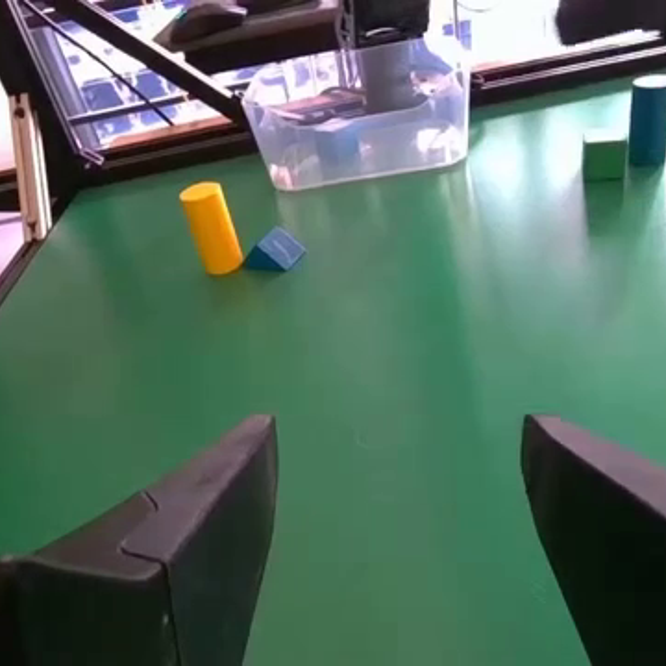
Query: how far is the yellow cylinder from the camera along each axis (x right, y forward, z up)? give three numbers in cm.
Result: (-10.3, 42.1, 9.0)
